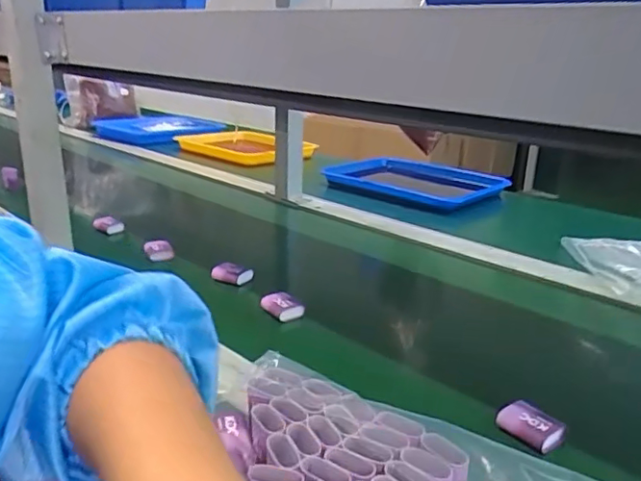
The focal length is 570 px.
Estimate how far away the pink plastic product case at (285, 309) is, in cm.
64.9
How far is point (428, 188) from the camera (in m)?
1.181
